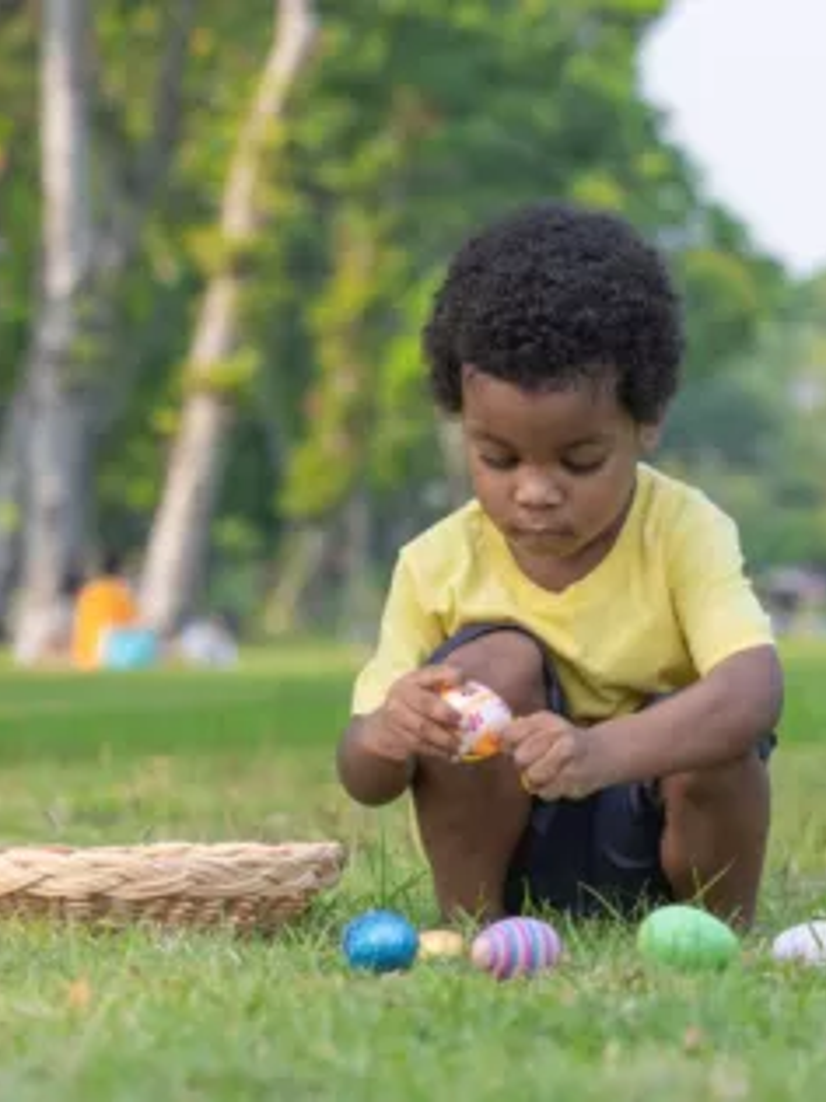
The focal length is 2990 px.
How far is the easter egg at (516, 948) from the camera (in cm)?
474.6
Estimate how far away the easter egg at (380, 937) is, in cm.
477.0
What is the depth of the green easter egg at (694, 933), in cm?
485.2
